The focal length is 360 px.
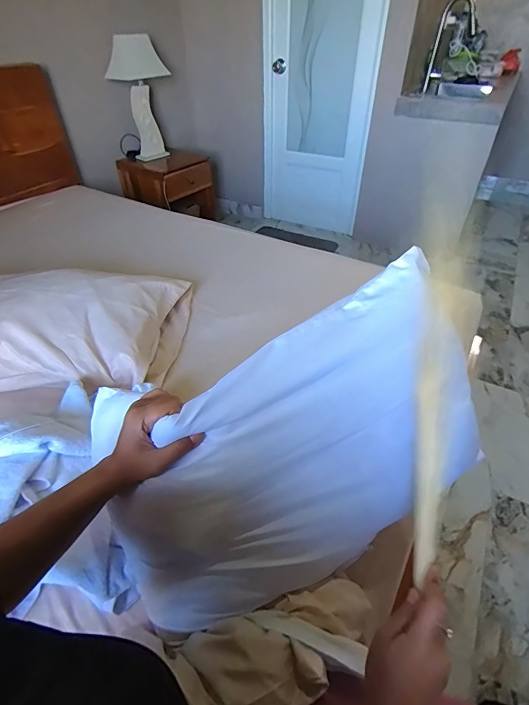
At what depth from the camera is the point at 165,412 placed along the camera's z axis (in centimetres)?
39.5

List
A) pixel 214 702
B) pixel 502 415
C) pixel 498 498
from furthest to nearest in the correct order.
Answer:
pixel 502 415 > pixel 498 498 > pixel 214 702

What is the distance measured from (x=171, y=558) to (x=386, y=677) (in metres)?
0.262

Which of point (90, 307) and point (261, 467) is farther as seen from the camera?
point (90, 307)

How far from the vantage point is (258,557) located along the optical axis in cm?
45.8

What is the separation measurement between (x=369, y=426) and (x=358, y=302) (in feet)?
0.554

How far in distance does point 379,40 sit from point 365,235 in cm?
99.6

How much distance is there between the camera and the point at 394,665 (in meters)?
0.355

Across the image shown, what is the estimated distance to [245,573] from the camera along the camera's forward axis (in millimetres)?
458

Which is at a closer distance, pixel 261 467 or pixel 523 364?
pixel 261 467

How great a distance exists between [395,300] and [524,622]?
3.246ft

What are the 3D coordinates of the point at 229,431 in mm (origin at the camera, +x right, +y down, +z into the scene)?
(-40, 90, 409)

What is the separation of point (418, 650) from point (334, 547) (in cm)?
15.3

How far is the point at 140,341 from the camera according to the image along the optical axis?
824mm

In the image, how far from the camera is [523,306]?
190.7cm

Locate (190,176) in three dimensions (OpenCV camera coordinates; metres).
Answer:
(-0.438, -1.047, 2.150)

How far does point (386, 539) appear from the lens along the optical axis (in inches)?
24.57

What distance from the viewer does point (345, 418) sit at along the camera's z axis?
0.461 meters

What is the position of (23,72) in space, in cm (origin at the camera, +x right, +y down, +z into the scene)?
(-109.9, -127.9, 164.5)

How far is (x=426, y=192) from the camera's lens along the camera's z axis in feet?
6.878

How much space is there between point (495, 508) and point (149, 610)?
3.590ft

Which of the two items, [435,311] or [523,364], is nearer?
[435,311]

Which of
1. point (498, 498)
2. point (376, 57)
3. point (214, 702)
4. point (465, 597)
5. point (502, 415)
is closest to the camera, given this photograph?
point (214, 702)
